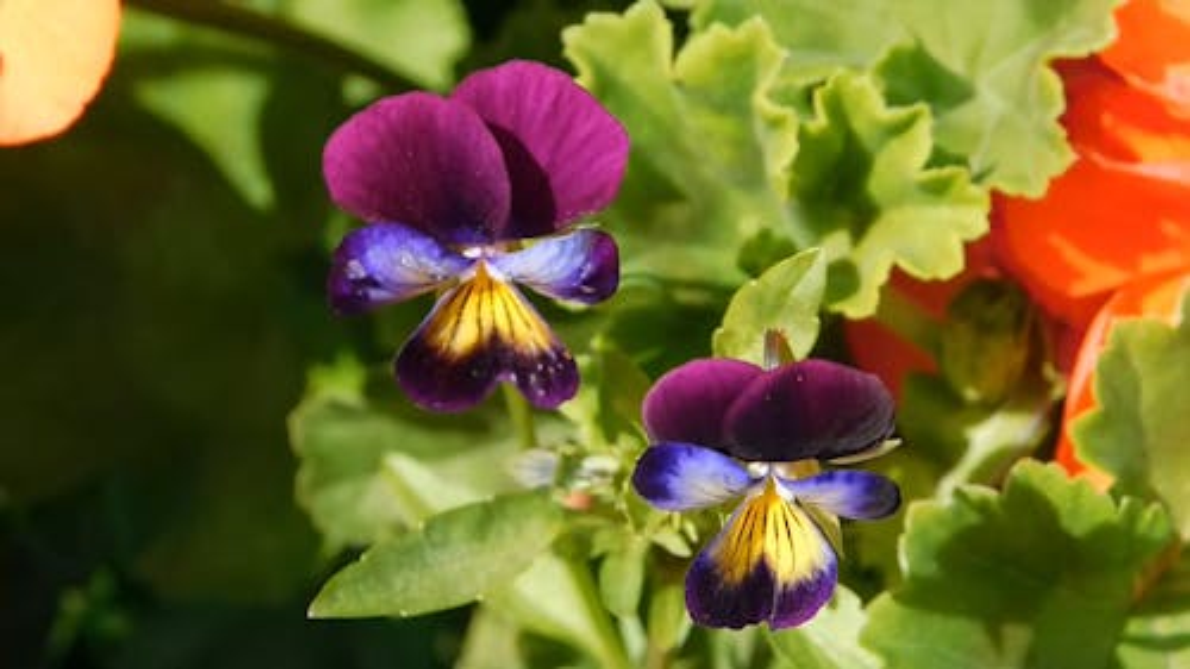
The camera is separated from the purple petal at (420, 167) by 0.33 meters.
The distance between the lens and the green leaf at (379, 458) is 0.40 meters.
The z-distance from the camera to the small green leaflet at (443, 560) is 0.34 meters.
